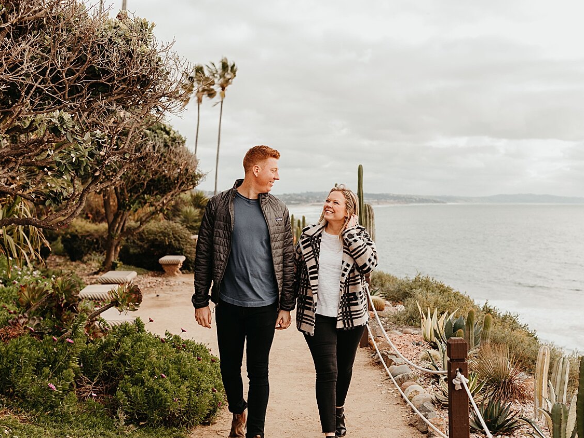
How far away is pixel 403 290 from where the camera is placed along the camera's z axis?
1179 centimetres

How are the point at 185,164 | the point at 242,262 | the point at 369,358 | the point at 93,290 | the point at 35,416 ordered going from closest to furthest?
1. the point at 242,262
2. the point at 35,416
3. the point at 369,358
4. the point at 93,290
5. the point at 185,164

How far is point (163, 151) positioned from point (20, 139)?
8.54m

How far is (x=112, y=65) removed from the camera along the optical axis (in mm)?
5145

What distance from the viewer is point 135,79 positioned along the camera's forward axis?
533 centimetres

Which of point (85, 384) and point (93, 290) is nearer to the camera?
point (85, 384)

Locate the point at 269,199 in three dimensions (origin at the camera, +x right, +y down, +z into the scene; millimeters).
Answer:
(-159, -142, 4037)

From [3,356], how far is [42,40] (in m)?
2.68

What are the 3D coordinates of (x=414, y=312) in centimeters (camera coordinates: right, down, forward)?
(204, 155, 931)

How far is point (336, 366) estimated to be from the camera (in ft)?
13.5

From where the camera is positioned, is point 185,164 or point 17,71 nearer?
point 17,71

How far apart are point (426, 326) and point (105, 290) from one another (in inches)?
228

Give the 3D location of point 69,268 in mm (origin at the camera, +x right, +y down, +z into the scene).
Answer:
(-5398, 1206, 14197)

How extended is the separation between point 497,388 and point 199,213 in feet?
53.5

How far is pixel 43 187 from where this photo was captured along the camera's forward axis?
6.83 metres

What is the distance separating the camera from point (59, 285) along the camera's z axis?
6.00 meters

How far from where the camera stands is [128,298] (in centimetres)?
521

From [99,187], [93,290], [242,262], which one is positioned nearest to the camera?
[242,262]

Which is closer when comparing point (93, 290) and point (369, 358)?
point (369, 358)

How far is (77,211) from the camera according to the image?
5.66 m

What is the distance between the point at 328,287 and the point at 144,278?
1087 centimetres

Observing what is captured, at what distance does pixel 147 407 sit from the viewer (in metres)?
4.88

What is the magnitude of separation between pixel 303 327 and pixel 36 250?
10.6 meters
